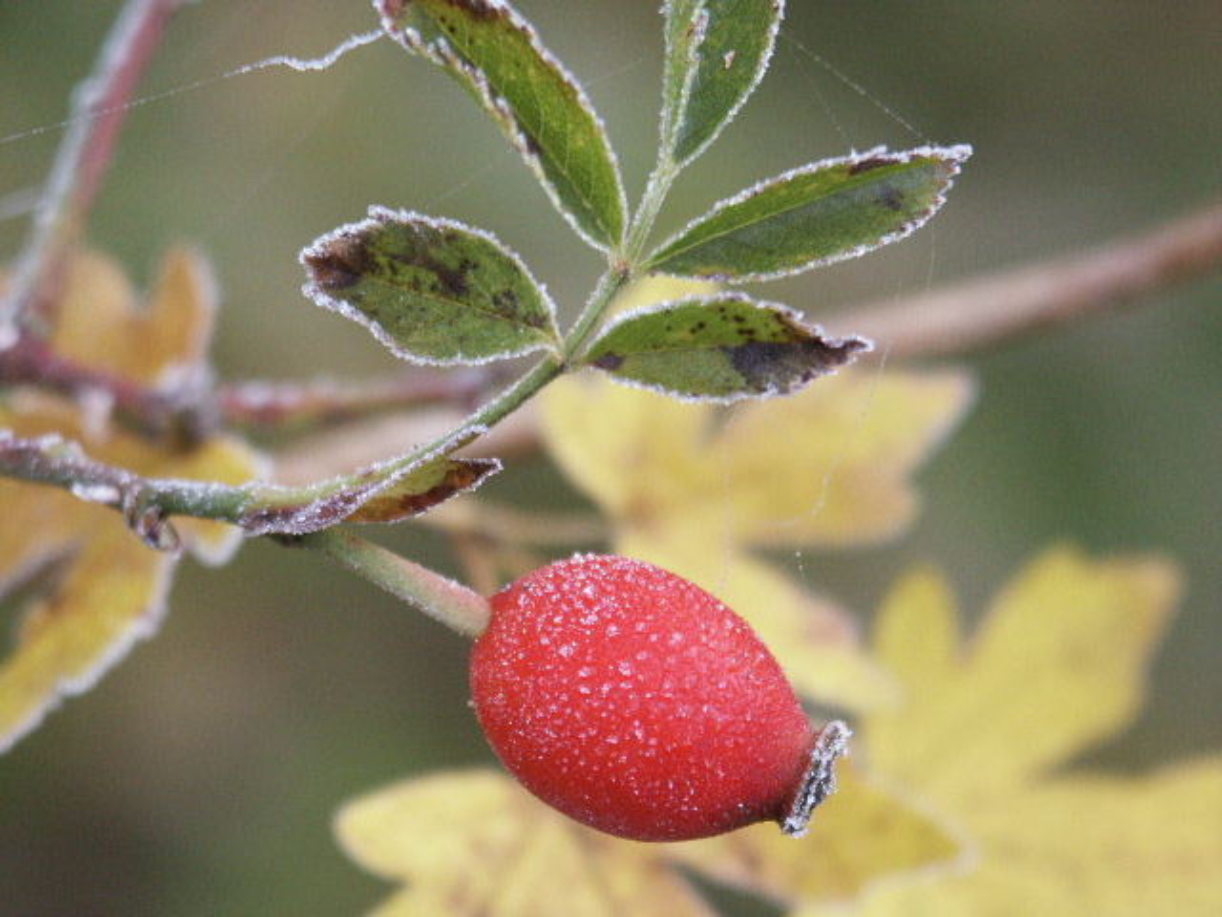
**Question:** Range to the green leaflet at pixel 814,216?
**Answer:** The depth is 10.0 cm.

